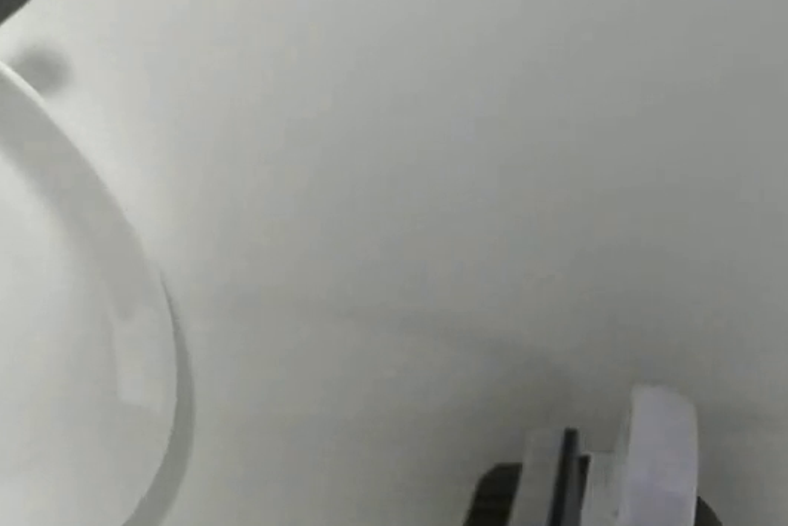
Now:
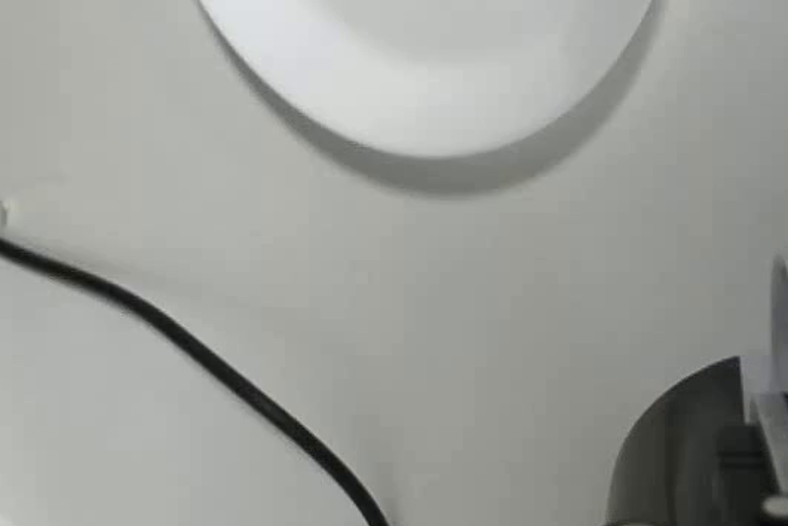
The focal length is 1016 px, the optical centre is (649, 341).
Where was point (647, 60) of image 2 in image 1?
[192, 442]
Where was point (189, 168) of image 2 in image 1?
out of view
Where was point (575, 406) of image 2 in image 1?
out of view
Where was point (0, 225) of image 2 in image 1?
out of view
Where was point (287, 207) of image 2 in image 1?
out of view
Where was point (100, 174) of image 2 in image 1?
out of view
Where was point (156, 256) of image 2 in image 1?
out of view
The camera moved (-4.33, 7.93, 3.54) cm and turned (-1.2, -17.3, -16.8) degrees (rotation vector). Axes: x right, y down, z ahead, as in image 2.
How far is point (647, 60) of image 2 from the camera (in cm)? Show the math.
Match in image 1: (192, 442)
Lens distortion: small
Corrected for the turn = (192, 442) rotated by (1.2, 17.3, 16.8) degrees = (516, 331)
Disparity in y = 331 - 60 = 271 px
Pixels from centre = 331 - 341 = -10 px
Depth = (focal length * move down - pixels from centre * move ahead) / disparity = (1016 * 7.93 - (-10) * 3.54) / 271 = (8056.88 - (-35.4)) / 271 = 8092.28 / 271 = 29.9 cm
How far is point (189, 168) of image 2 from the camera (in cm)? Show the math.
Match in image 1: out of view, so can't triangulate
Depth by eye: about 39.0 cm
